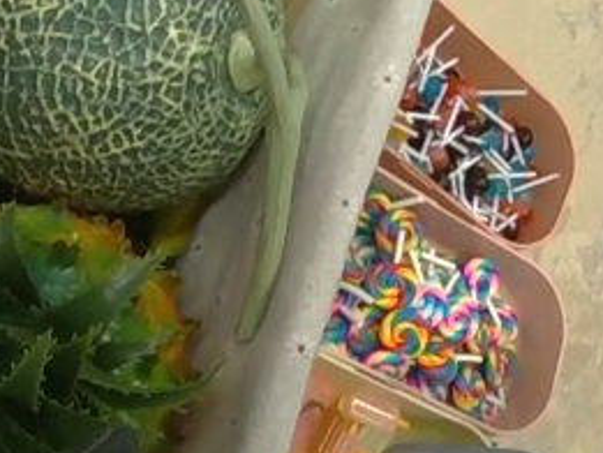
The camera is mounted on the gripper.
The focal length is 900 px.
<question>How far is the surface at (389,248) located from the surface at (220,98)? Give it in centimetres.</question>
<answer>18.6 cm</answer>
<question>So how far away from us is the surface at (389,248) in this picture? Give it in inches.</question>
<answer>18.0 in</answer>
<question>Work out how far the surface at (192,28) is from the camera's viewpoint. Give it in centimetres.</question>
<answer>27.4 cm</answer>
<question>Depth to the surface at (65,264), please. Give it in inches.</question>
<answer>9.9 in</answer>
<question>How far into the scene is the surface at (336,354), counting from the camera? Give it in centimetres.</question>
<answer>42.2 cm</answer>
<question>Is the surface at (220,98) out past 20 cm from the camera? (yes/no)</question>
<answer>Yes</answer>
